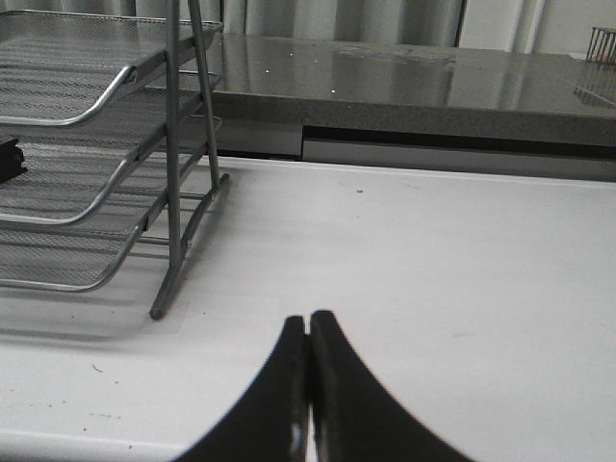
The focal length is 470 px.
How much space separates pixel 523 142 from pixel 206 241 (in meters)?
0.47

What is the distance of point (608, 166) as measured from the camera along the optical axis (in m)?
0.68

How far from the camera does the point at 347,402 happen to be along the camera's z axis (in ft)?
0.24

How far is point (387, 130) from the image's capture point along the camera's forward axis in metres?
0.66

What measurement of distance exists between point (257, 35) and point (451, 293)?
3.128 feet

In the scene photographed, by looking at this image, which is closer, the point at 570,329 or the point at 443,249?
the point at 570,329

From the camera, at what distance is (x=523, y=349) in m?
0.37

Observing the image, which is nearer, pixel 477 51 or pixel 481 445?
pixel 481 445

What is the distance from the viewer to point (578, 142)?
0.65 metres

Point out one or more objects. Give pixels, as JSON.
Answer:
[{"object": "counter", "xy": [433, 88]}]

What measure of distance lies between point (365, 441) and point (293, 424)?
1.1cm

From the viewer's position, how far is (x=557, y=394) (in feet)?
1.09

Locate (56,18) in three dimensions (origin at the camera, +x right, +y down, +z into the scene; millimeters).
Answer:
(-304, -246, 584)

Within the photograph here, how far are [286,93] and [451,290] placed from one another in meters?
0.37

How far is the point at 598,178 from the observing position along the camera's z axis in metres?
0.68

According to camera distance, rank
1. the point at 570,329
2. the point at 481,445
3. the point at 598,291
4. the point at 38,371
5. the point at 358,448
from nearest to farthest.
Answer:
the point at 358,448
the point at 481,445
the point at 38,371
the point at 570,329
the point at 598,291

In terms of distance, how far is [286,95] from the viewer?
65.0cm

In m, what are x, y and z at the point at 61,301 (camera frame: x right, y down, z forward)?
(-0.200, 0.067, 0.392)
